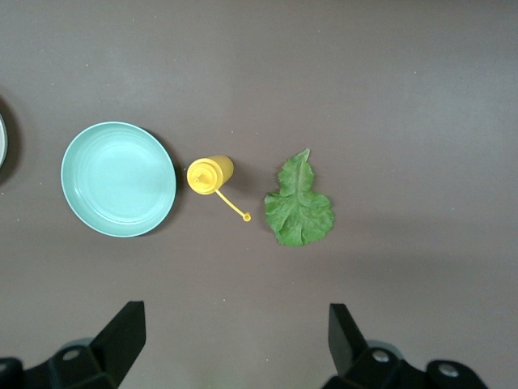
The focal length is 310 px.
Fill the blank with right or left so the sentence is incorrect for the camera view: 'The gripper is not to the ___ of the yellow bottle at pixel (x=207, y=173).'
right
For a viewer looking at a mirror reflection of this photo, which item sits on the left-hand side, the green lettuce leaf or the yellow bottle at pixel (x=207, y=173)?
the green lettuce leaf
If I widen the canvas only on the side where the green lettuce leaf lies relative to the gripper, do I extend the right or left edge?
right
